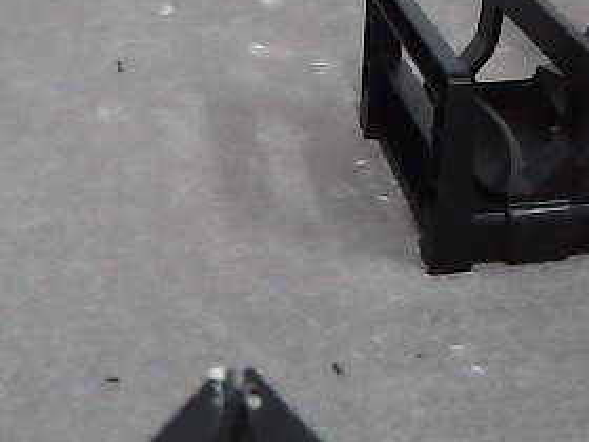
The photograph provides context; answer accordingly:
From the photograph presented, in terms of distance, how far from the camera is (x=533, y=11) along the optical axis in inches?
14.70

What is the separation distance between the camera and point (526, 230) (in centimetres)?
35.0

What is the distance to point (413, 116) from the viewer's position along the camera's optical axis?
36.8 centimetres

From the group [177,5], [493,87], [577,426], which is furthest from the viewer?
[177,5]

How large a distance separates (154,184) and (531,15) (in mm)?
166

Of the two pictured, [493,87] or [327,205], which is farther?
[493,87]

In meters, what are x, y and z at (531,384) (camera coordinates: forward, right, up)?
(0.305, 0.074, -0.051)

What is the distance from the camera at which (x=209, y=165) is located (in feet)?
1.365

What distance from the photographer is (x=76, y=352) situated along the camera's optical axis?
31.3 centimetres

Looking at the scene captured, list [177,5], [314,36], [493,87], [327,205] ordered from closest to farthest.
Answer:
[327,205], [493,87], [314,36], [177,5]

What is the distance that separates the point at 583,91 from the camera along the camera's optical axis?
1.093ft

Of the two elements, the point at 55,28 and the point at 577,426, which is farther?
the point at 55,28

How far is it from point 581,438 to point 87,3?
1.345 ft

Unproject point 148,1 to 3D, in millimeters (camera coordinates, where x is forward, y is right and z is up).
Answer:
(580, -90, 135)

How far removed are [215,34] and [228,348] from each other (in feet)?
0.870

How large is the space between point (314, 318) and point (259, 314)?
19 mm

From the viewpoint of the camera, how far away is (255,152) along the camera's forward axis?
1.395ft

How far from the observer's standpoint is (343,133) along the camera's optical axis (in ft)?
1.445

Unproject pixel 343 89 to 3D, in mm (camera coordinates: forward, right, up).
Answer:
(479, 25, 66)

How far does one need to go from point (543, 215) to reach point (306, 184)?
101 millimetres

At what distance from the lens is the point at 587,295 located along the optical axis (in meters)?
0.342

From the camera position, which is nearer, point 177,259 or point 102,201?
point 177,259
